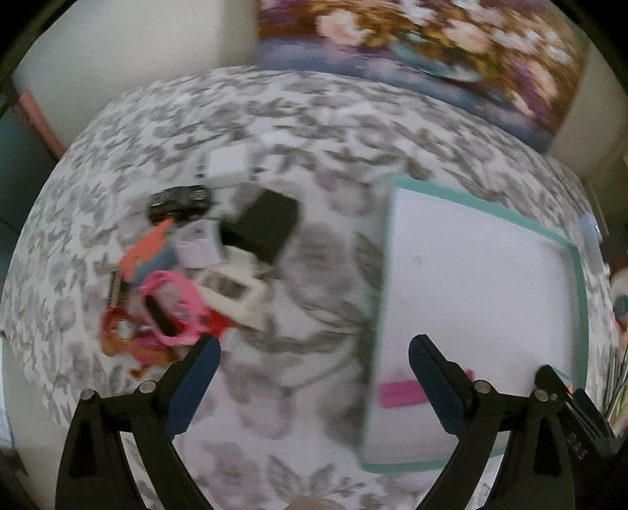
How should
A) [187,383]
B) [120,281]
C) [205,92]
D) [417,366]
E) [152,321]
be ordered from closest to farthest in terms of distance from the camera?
[187,383]
[417,366]
[152,321]
[120,281]
[205,92]

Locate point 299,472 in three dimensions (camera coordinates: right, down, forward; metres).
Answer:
(-0.010, 0.158, 0.137)

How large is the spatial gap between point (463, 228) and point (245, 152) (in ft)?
0.74

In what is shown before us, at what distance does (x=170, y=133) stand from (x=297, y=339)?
0.34 m

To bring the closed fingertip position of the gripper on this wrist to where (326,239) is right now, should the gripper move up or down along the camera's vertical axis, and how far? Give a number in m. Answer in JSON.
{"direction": "up", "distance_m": 0.060}

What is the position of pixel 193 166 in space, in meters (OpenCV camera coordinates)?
(-0.134, -0.116, 0.230)

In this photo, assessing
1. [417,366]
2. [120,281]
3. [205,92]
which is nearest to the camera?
[417,366]

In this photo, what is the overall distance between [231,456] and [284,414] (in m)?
0.06

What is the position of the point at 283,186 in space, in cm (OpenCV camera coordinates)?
(-2.8, -8.0, 22.4)

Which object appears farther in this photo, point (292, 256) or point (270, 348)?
point (292, 256)

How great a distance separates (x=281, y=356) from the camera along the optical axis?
0.17 metres

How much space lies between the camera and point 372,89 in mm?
295

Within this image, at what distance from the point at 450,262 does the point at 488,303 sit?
5.5 centimetres

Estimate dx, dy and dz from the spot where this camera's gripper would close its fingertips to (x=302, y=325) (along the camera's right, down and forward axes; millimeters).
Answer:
(-8, 8, 49)

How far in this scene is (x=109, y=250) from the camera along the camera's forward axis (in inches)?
8.00

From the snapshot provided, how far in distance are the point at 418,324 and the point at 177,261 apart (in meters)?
0.21

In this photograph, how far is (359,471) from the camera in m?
0.14

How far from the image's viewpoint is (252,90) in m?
0.30

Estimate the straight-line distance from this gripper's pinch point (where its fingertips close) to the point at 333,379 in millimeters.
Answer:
60

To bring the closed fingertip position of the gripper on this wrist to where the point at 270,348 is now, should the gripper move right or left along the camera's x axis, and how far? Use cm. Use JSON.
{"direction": "left", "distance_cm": 3.2}

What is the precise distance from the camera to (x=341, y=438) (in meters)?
0.15

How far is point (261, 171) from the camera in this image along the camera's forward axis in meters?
0.23

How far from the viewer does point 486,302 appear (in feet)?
0.58

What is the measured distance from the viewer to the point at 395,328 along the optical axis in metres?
0.17

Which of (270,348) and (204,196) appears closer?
(270,348)

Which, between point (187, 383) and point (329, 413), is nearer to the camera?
point (187, 383)

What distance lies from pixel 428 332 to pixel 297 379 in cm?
10.8
